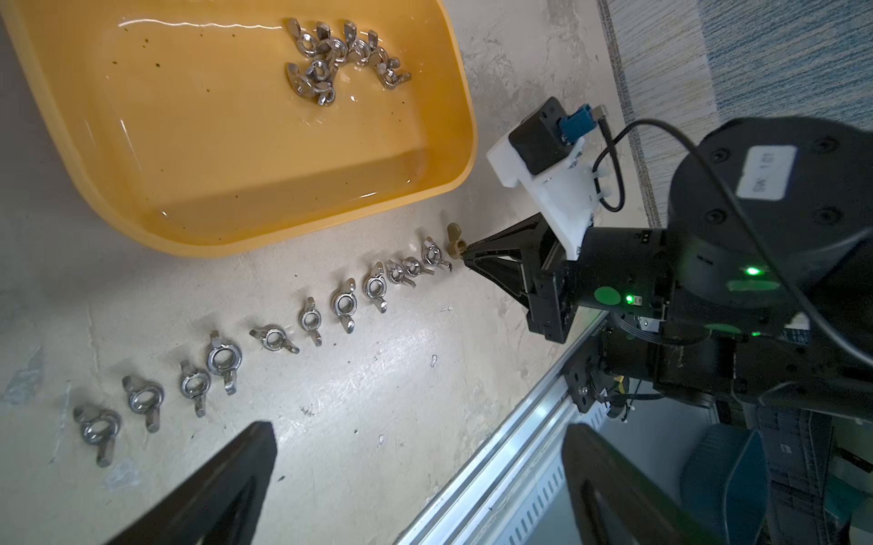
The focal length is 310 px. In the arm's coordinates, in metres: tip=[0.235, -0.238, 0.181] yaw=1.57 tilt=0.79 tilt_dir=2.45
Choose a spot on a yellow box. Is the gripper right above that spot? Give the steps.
Yellow box: pixel (210, 163)
Spot straight below the gripper: (305, 356)
Gap right in the image ~ -0.067 m
Gap up in the image ~ 0.127 m
Image right, in the arm's axes = (cos(yaw), sin(yaw)) = (cos(1.57), sin(1.57)) = (0.001, 1.000)
Image up, in the arm's axes = (-sin(yaw), cos(yaw)) = (-1.000, 0.001)
Move = gap right * image right + gap up * image up = -0.067 * (0.001, 1.000) + 0.127 * (-1.000, 0.001) = (-0.127, -0.067) m
Target = tip + move = (0.235, -0.238) + (-0.127, -0.067) = (0.108, -0.305) m
Length of the move = sqrt((-0.127)**2 + (-0.067)**2) = 0.144 m
Lined up (within 0.02 m)? 0.144 >= 0.02, so no
